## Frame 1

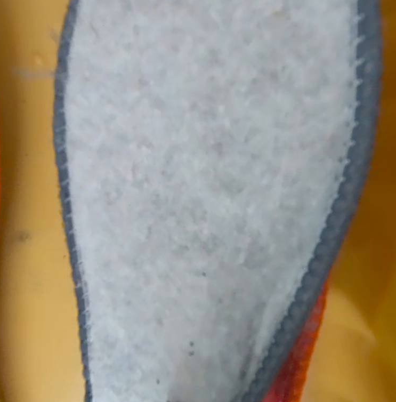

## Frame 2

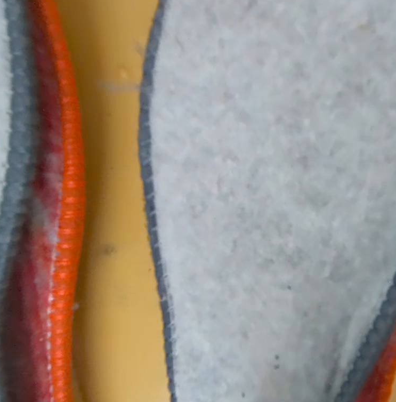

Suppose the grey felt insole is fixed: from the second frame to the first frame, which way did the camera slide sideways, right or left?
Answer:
right
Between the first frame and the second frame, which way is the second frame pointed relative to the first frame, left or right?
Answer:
left
